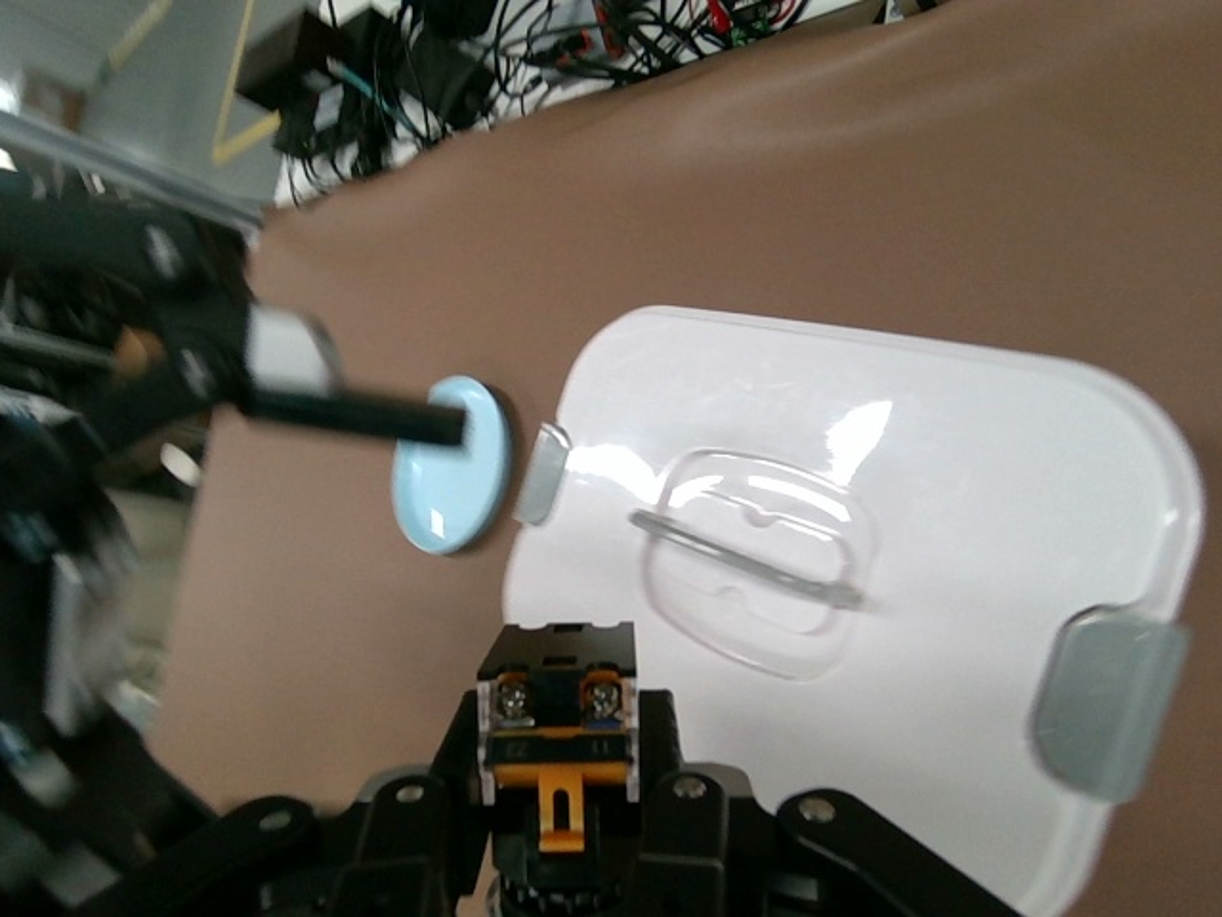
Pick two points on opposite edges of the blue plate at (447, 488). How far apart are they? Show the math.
Actual span ≈ 17.1 cm
Edges: (410, 539), (495, 399)
Span in pixels = √((495 − 410)² + (539 − 399)²) = 164 px
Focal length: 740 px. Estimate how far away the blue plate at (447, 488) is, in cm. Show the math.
Distance = focal length × actual span / span in pixels = 740 × 17.1 / 164 = 77.2 cm
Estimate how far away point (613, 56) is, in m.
0.727
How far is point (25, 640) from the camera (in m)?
0.204
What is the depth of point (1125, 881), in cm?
36.0
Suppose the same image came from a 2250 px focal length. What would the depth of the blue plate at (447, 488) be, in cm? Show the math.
Distance = focal length × actual span / span in pixels = 2250 × 17.1 / 164 = 234.6 cm
